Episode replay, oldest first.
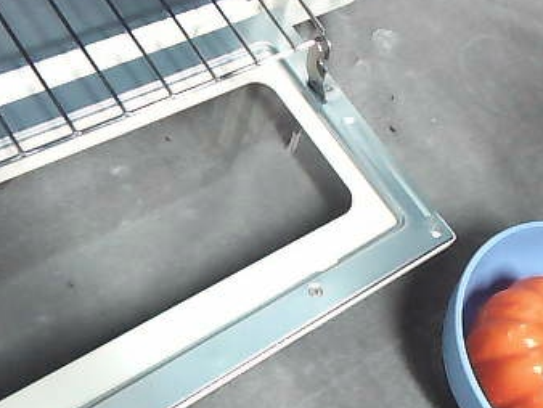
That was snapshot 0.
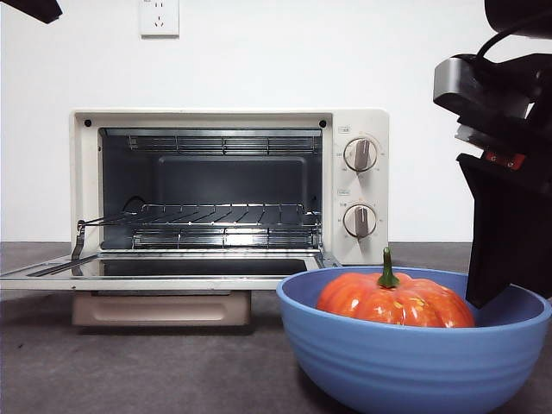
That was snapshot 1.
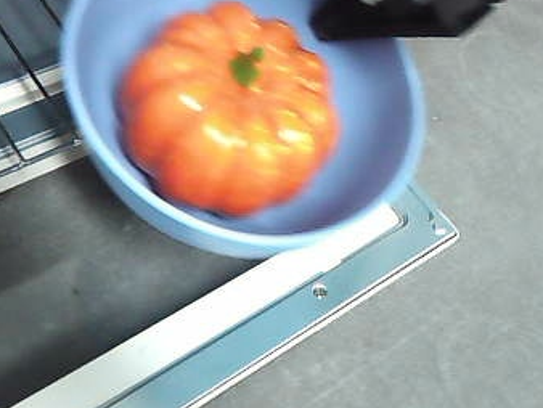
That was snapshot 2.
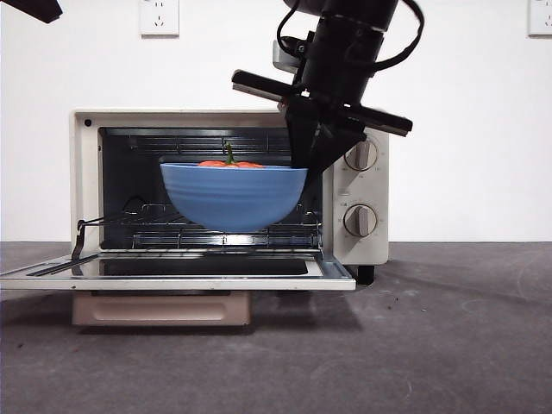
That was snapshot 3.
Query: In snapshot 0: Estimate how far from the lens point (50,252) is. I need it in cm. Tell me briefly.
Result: Depth: 35.9 cm.
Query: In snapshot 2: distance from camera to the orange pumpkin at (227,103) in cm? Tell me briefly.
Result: Roughly 29.0 cm from the viewpoint.
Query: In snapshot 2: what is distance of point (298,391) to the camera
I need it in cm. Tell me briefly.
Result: Estimated at 35.5 cm.
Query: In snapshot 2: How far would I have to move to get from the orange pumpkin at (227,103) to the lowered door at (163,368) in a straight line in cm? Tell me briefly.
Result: I get 11.3 cm.
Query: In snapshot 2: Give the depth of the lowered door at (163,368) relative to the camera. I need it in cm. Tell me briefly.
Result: Somewhere near 30.5 cm.
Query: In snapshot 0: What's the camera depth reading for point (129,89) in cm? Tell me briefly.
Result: Approximately 37.3 cm.
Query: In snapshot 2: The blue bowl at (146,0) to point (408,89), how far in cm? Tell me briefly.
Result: Estimated: 11.8 cm.
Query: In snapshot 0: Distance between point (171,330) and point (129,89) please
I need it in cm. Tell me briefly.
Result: It comes to 12.9 cm.
